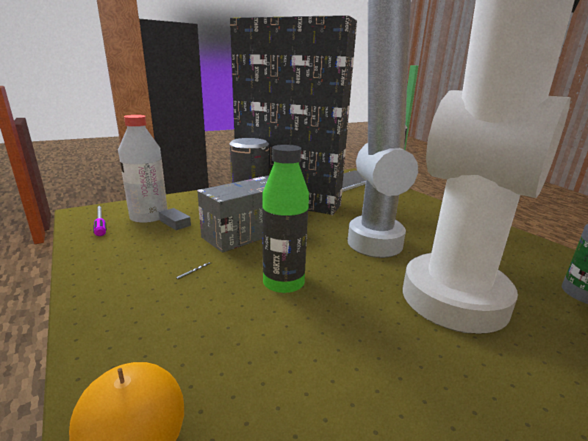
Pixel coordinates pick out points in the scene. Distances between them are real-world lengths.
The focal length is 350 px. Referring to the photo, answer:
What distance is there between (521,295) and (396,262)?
0.147 metres

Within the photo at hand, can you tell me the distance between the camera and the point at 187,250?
0.493 metres

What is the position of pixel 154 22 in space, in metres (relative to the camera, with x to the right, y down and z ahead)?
(-0.755, -1.073, 1.911)

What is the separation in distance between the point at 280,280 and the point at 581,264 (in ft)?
1.129

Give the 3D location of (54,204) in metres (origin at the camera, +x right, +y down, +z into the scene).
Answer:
(-1.537, -0.101, 2.266)

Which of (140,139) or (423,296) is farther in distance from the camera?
(140,139)

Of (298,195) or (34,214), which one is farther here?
(34,214)

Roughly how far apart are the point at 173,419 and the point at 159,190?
1.380 feet

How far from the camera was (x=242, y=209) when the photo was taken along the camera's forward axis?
48.7 cm

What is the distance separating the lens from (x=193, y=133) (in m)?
2.228

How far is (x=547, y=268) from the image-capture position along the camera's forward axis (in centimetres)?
47.6

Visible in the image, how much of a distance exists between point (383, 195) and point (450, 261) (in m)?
0.140

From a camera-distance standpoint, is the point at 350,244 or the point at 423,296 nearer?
the point at 423,296

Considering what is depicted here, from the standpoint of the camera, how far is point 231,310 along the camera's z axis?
374 mm

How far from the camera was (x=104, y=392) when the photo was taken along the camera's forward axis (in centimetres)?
20.8

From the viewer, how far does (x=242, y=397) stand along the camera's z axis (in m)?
0.276

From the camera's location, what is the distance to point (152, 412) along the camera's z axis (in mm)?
206
